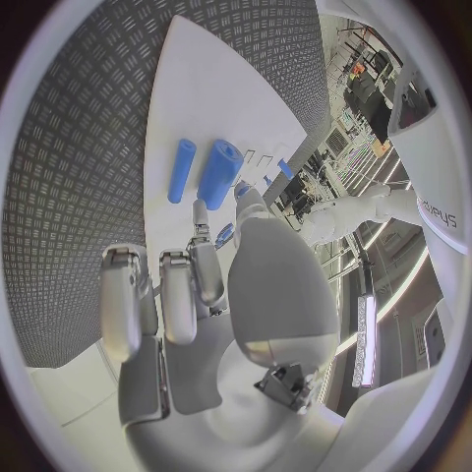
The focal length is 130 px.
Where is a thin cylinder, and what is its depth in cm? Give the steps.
Position in the image: (181, 170)
Edge pixels: (173, 203), (188, 141)
Apparent size = √((188 - 173)² + (203 - 141)²) = 64 px
True size ≈ 4.9 cm
Distance from the camera = focal length · true size / apparent size = 130 · 4.9 / 64 = 10.0 cm
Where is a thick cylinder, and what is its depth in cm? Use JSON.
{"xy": [219, 174], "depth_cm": 12.1}
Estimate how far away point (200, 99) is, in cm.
7.8
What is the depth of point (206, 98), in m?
0.081
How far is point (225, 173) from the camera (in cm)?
12.1
